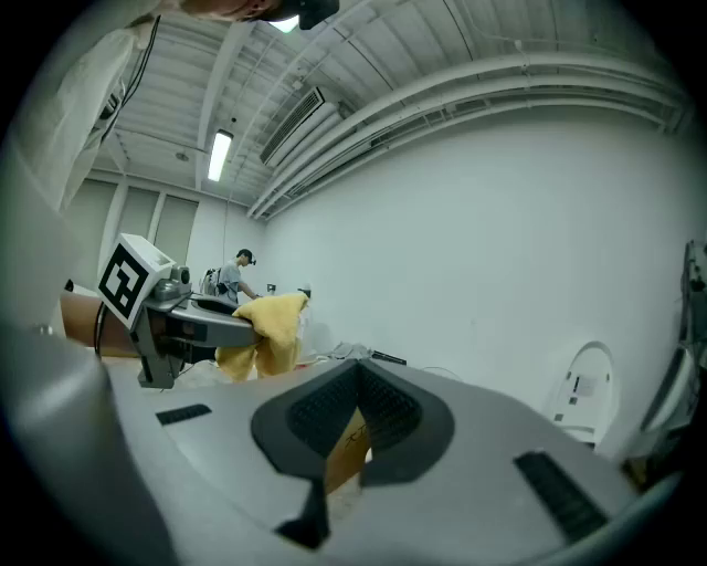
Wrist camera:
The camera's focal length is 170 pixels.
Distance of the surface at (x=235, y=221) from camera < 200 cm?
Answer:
no
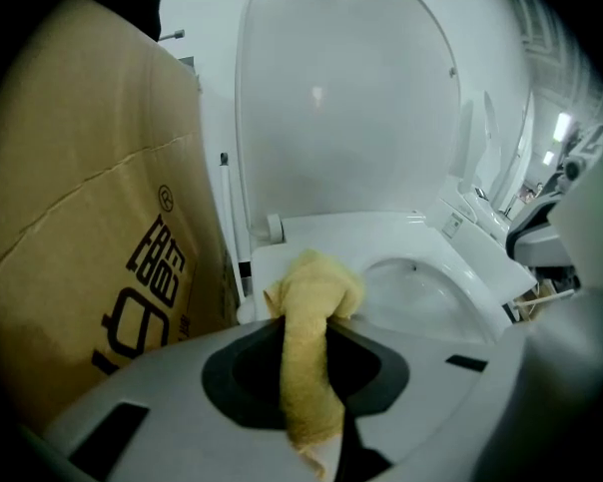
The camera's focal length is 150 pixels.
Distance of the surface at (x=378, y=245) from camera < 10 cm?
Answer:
no
